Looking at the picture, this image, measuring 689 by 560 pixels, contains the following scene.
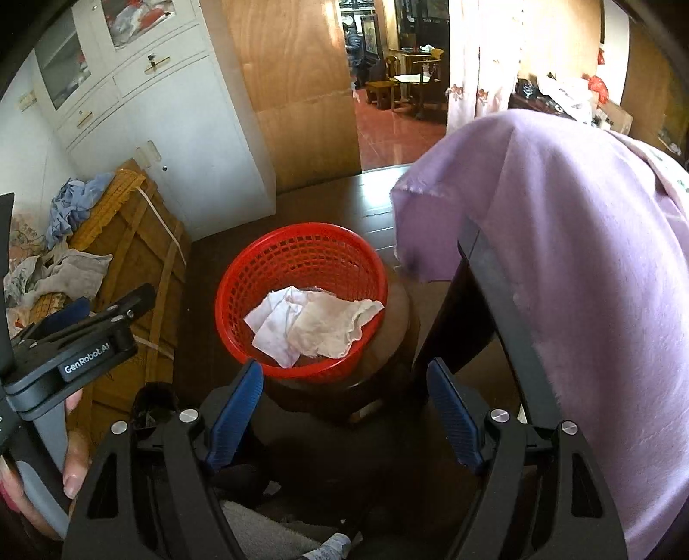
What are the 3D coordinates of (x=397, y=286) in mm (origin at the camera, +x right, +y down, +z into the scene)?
(98, -14, 507)

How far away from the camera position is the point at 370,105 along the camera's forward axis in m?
2.399

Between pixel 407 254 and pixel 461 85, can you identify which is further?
pixel 461 85

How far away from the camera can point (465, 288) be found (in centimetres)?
25.0

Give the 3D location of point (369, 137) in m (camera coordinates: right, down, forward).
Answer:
(0.188, -1.282, 1.909)

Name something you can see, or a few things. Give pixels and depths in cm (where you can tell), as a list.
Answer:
- lilac cloth (560,259): 9.1 cm
- red mesh basket (302,297)
- round dark wooden stool (388,388)

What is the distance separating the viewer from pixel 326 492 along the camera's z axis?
0.601 m

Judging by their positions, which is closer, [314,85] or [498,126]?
[498,126]

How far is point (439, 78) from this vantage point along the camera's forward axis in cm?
198.4

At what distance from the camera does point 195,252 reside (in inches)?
46.48

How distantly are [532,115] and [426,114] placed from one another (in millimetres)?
2751

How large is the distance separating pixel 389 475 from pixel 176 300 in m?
1.050

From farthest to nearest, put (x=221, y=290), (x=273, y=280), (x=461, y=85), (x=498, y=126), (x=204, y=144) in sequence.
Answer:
(x=461, y=85)
(x=204, y=144)
(x=273, y=280)
(x=221, y=290)
(x=498, y=126)

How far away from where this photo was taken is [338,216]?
3.977 ft

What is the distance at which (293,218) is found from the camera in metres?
1.222

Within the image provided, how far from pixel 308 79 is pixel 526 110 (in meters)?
1.339

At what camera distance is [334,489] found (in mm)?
604

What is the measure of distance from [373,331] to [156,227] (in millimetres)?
1073
